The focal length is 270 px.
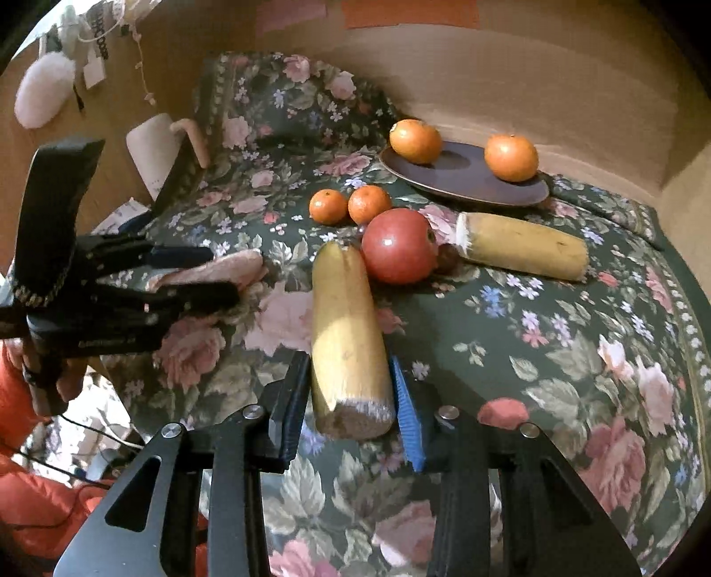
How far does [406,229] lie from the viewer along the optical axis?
0.154 metres

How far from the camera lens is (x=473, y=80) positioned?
0.865ft

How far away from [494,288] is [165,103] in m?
0.538

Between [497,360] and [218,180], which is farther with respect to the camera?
[218,180]

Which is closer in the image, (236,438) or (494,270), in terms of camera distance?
(236,438)

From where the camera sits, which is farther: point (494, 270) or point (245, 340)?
point (494, 270)

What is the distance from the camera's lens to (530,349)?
129mm

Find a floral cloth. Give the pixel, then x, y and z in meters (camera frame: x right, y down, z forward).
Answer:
[556, 354], at (0.119, 0.035, 0.121)

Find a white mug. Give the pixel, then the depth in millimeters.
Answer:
[156,151], 288 millimeters

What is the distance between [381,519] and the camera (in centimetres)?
8.5

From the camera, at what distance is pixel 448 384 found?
125 millimetres

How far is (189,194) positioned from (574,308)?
1.595 feet

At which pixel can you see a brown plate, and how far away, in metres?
[461,178], 0.270 metres

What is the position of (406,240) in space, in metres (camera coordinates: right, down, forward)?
(0.034, -0.031, 0.154)

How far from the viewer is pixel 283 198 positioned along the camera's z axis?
0.903 feet

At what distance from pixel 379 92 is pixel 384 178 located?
0.529 feet

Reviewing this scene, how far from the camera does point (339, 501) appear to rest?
93 mm

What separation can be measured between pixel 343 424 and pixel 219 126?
17.42 inches

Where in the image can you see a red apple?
(399,246)

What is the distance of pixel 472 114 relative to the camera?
0.303 m

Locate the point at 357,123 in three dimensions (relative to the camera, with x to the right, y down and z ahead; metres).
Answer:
(0.013, -0.241, 0.333)
